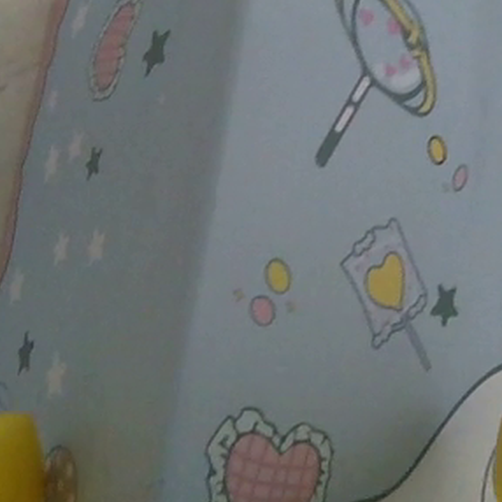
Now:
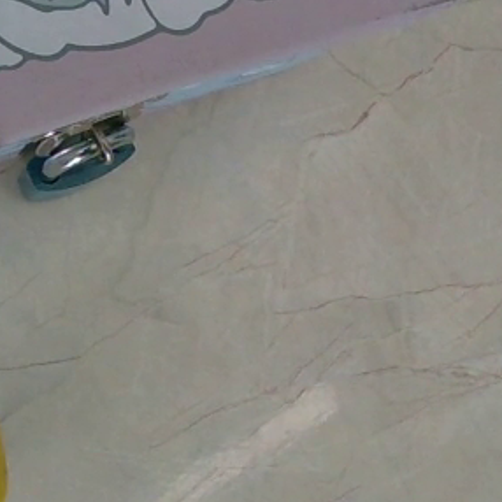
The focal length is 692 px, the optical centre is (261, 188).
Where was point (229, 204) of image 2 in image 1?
hidden
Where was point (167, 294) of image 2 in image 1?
hidden
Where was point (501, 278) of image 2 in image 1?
out of view
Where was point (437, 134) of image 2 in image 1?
out of view
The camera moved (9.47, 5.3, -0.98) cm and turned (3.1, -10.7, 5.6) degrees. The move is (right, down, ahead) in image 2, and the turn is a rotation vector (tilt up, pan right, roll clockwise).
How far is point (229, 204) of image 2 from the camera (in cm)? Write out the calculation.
In image 1: hidden, so can't triangulate
Depth by eye ≈ 19.8 cm
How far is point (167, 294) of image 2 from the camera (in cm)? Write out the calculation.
In image 1: hidden, so can't triangulate
Depth by eye ≈ 18.8 cm
